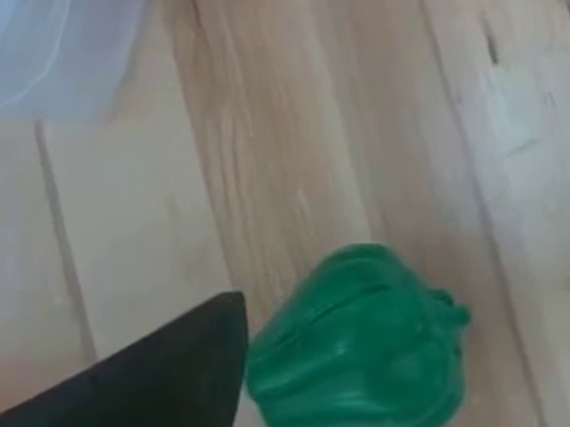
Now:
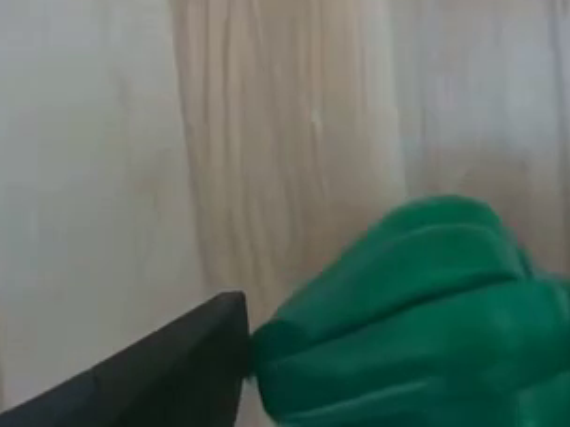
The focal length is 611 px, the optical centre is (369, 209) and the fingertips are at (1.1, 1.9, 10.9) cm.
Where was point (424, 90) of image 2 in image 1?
[374, 171]
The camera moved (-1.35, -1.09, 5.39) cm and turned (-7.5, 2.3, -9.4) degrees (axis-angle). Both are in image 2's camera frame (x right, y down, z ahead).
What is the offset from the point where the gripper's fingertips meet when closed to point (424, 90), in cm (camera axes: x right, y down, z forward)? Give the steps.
Match in image 1: (374, 171)
Lens distortion: small
Without the rotation = (374, 171) rotated by (7.5, -2.3, 9.4) degrees = (362, 89)
Disparity in x = 362 - 424 = -62 px
Pixels from centre = 362 - 369 = -7 px
Depth = (focal length × move right - pixels from centre × move ahead) / disparity = (611 × (-1.35) - (-7) × 5.39) / (-62) = (-824.85 - (-37.73)) / (-62) = -787.12 / (-62) = 12.7 cm
Right of the camera = (x - centre x) × depth / focal length = (424 - 369) × 12.7 / 611 = 1.1 cm
Down from the camera = (y - centre y) × depth / focal length = (90 - 209) × 12.7 / 611 = -2.5 cm
Offset = (right, down, depth) - fingertips = (1.1, -2.5, 12.7) - (1.1, 1.9, 10.9) = (0.0, -4.4, 1.8) cm
Between the fingers? no
